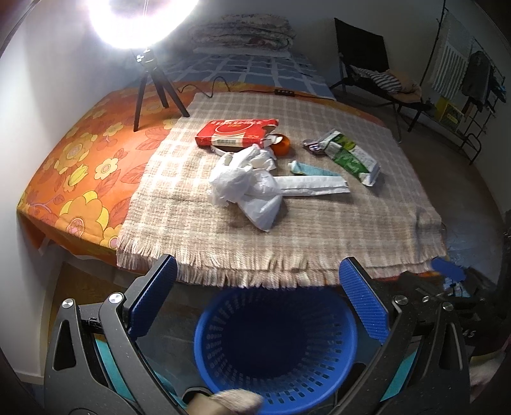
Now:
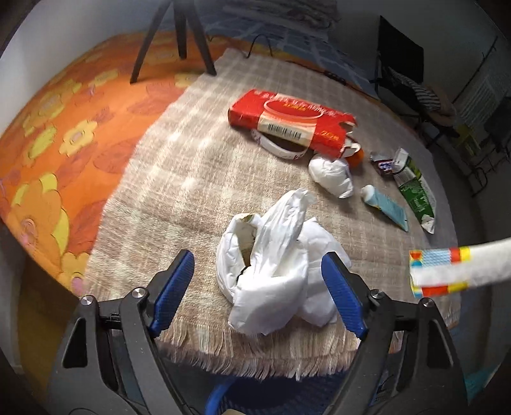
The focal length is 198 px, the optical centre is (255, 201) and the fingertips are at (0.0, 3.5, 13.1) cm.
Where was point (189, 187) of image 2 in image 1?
[176, 181]
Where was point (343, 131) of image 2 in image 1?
[264, 131]
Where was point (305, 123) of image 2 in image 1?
[239, 133]
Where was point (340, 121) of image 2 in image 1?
[263, 126]
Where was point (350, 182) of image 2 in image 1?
[271, 160]
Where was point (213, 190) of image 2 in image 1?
[189, 180]
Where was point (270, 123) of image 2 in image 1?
[218, 139]
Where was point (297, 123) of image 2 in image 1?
[233, 135]
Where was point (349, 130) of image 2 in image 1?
[272, 129]
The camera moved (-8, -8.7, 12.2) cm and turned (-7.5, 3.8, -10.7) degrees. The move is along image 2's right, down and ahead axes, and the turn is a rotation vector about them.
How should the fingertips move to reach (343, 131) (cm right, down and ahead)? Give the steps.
Same point in image 1: (264, 131)
Lens distortion: too large to triangulate
Depth by eye ≈ 20.0 cm
Right of the camera ≈ 10.0 cm
Down from the camera ≈ -8.0 cm
Offset = (right, down, depth) − fingertips = (10.0, -8.0, 20.0) − (0.0, 3.5, 13.1) = (10.0, -11.5, 6.9) cm
Between the fingers? no
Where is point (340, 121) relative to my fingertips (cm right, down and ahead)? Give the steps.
Same point in image 1: (263, 126)
Lens distortion: too large to triangulate
Depth by eye ≈ 21.1 cm
Right of the camera ≈ 10.3 cm
Down from the camera ≈ -9.8 cm
Offset = (right, down, depth) − fingertips = (10.3, -9.8, 21.1) − (0.0, 3.5, 13.1) = (10.3, -13.3, 8.0) cm
Between the fingers? no
